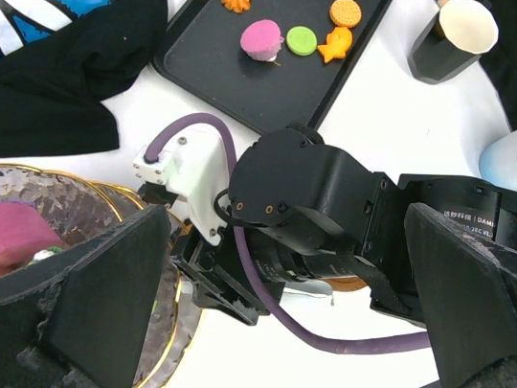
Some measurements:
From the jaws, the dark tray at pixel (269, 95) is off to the left as seen in the photo.
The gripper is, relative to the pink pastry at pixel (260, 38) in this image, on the right.
